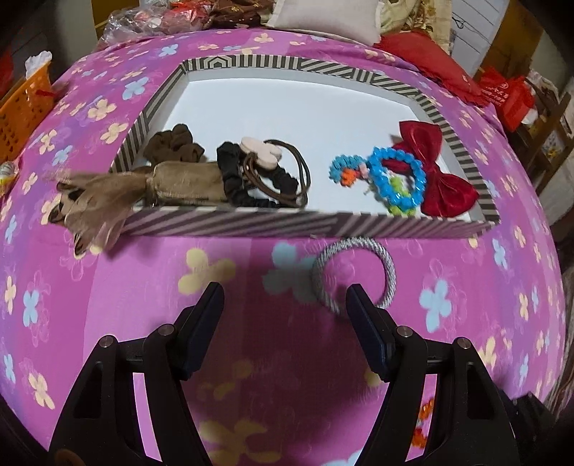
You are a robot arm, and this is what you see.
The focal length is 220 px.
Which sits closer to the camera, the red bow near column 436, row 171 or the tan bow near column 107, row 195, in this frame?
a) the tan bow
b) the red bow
a) the tan bow
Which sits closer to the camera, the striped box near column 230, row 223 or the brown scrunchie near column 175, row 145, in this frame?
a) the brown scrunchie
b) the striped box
b) the striped box
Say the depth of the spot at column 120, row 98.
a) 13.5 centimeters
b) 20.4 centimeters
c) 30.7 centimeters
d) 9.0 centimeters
b) 20.4 centimeters
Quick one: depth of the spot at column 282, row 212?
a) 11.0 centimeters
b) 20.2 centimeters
a) 11.0 centimeters
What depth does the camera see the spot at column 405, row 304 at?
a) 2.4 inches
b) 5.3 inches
b) 5.3 inches
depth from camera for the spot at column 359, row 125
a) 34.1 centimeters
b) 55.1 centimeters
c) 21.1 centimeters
c) 21.1 centimeters
